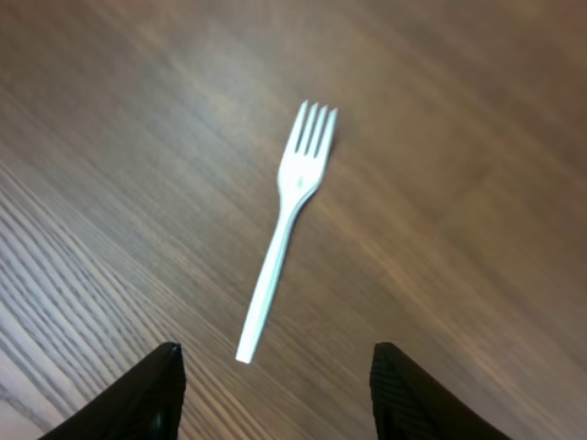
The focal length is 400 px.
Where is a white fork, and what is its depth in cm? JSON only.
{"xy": [303, 159], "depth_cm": 25.6}
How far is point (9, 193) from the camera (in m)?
0.27
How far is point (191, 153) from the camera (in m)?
0.26
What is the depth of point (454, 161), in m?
0.26
